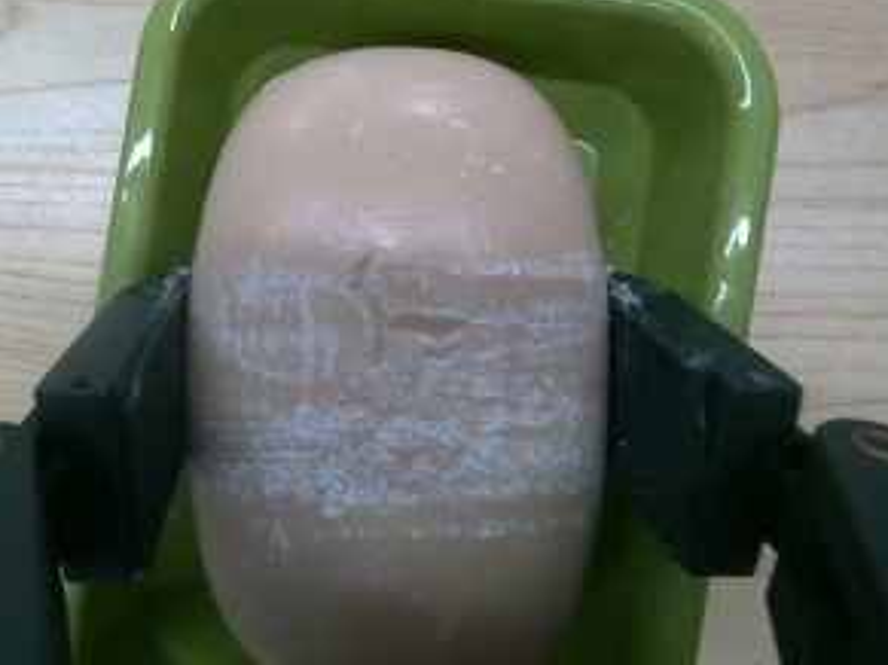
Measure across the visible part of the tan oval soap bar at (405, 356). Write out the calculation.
Actual size ≈ 5.1 cm
Edge pixels: (190, 356), (605, 356)
Apparent size = 605 − 190 = 415 px
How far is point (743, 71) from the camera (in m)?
0.09
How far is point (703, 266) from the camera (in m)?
0.09
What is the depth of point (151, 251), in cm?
9.5
